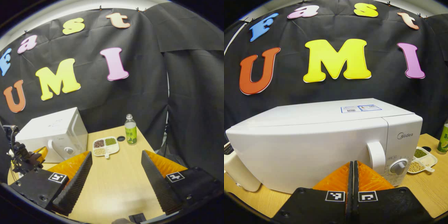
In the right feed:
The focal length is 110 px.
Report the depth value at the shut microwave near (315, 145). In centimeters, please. 13.8 centimeters.
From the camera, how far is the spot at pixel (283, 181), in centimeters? 16.2 centimeters.
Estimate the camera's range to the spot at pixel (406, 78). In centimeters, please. 50.7 centimeters.
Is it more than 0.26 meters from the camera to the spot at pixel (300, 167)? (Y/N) N.
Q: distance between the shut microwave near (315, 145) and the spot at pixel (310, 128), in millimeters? 26 millimeters.
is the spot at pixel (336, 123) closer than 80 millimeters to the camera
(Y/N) N.
